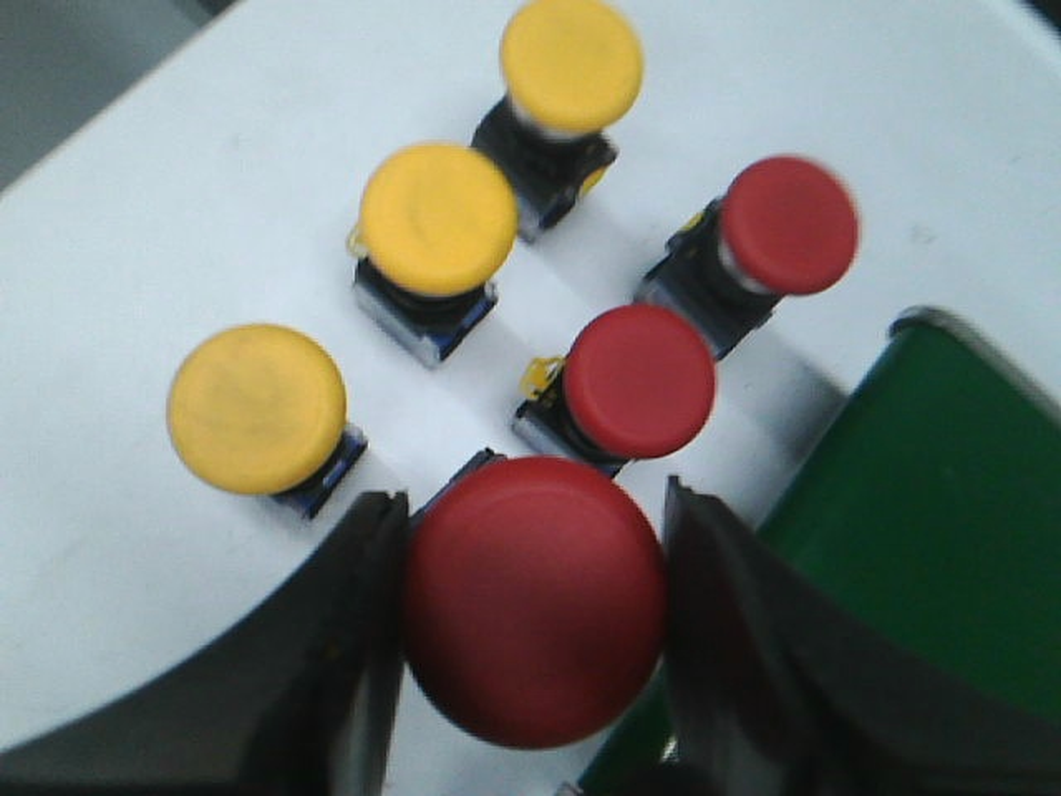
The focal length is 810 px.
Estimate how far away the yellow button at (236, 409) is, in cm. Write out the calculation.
Actual size ≈ 3.8 cm
Endpoints: (168, 409), (345, 409)
Size in the image = 345 - 168 = 177 px
Depth = focal length · actual size / size in the image = 810 · 3.8 / 177 = 17.4 cm
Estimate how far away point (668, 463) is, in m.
0.28
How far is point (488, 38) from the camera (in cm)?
30.0
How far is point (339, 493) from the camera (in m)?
0.25
